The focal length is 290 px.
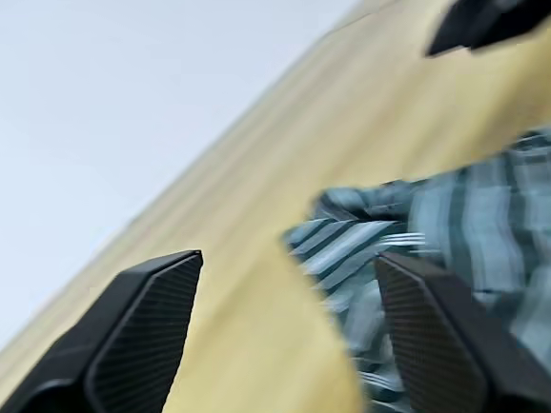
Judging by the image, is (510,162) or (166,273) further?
(510,162)

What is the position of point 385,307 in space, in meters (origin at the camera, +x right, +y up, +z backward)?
(0.035, -0.033, -0.090)

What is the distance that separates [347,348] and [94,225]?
0.682 meters

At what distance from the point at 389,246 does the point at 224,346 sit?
0.187 m

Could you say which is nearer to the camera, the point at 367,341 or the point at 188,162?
the point at 367,341

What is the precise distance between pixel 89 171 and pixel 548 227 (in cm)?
77.3

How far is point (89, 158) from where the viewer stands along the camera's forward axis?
661mm

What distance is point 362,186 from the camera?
1.134 ft

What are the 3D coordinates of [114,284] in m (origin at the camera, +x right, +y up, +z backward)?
(-0.038, -0.018, -0.067)

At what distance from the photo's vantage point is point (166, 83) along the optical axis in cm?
73.1

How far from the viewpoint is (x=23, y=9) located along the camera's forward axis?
558 millimetres

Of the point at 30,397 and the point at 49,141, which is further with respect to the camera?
the point at 49,141

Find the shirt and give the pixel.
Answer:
(463,241)

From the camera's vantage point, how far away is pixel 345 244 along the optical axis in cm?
28.2

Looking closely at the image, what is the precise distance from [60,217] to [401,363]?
2.515 feet

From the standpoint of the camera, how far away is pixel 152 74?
0.710m

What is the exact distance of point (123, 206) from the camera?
2.361ft

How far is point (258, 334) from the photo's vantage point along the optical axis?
0.882ft
